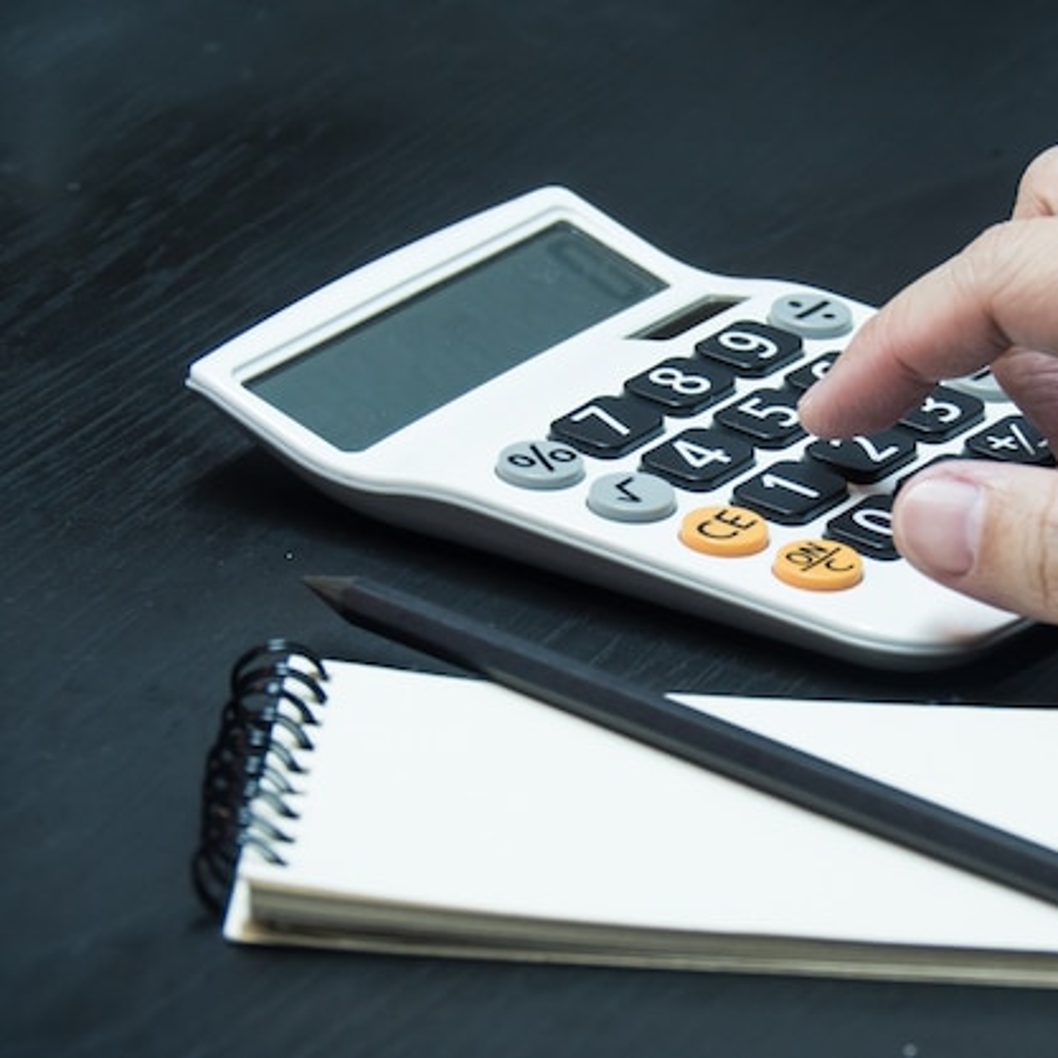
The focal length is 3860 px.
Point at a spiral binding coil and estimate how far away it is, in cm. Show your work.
Position in the image: (257, 762)
Opposite edges: (211, 909), (293, 643)
Apparent size = sqrt((293 - 211)^2 + (909 - 643)^2) = 278 px
Actual size: about 4.5 cm
Distance from the camera = focal length * actual size / apparent size = 3860 * 4.5 / 278 = 62.5 cm
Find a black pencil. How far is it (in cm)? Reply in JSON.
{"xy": [770, 767], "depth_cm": 61.7}
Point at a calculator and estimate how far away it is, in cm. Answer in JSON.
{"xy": [622, 424], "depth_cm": 70.3}
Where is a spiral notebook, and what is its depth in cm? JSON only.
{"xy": [726, 851], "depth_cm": 60.5}
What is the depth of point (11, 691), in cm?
66.3
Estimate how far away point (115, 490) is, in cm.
72.2
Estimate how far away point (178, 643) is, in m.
0.677
